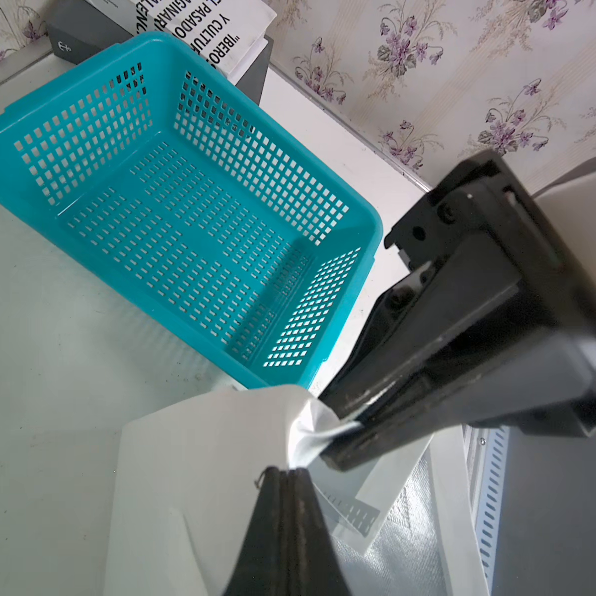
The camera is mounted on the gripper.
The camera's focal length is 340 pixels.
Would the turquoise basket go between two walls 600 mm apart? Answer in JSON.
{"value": true}
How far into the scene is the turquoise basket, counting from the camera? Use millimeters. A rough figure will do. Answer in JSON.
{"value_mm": 434}
